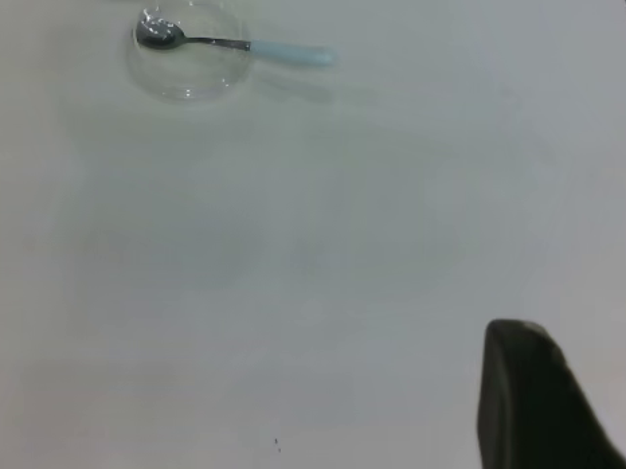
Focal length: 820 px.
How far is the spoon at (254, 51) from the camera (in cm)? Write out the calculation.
Actual size ≈ 13.7 cm
Endpoints: (134, 29), (330, 65)
Size in pixels = √((330 - 134)² + (65 - 29)²) = 199 px
Distance = focal length × actual size / size in pixels = 820 × 13.7 / 199 = 56.5 cm
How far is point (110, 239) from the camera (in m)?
0.49
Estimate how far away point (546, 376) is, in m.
0.10
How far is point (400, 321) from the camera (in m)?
0.47
